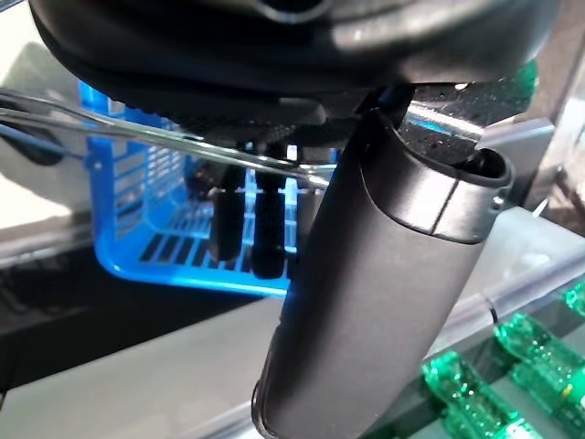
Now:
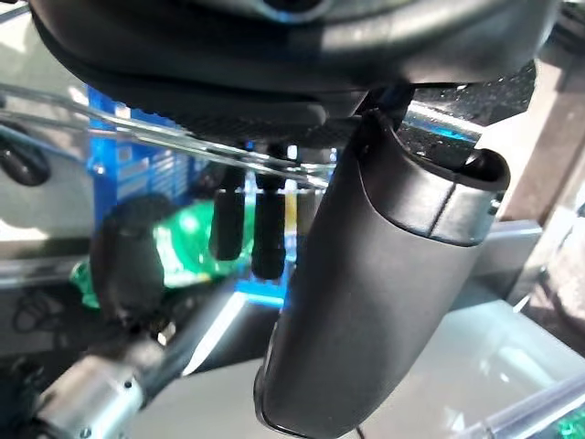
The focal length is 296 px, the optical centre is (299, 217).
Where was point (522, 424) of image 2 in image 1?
[521, 293]
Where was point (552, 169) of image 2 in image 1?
[562, 59]
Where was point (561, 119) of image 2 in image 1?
out of view
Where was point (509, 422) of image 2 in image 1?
[508, 292]
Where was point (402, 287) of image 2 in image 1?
moved
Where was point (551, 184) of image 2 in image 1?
[562, 76]
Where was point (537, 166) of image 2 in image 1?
[546, 60]
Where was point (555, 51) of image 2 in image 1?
out of view
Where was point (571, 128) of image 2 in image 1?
out of view
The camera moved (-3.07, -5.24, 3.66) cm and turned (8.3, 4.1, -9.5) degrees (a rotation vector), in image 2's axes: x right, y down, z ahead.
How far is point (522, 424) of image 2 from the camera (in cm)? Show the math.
Same point in image 1: (521, 293)
Lens distortion: small
With the camera's turn undone = (521, 293) rotated by (-8.3, -4.1, 9.5) degrees = (482, 371)
Parallax in y = 371 - 424 = -53 px
Pixels from centre = 371 - 217 = 154 px
Depth = (focal length * move down - pixels from centre * move ahead) / parallax = (296 * (-5.24) - 154 * 3.66) / (-53) = (-1551.04 - 563.64) / (-53) = -2114.68 / (-53) = 39.9 cm
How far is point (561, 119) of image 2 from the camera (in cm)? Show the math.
Same point in image 1: out of view, so can't triangulate
Depth: about 88.1 cm
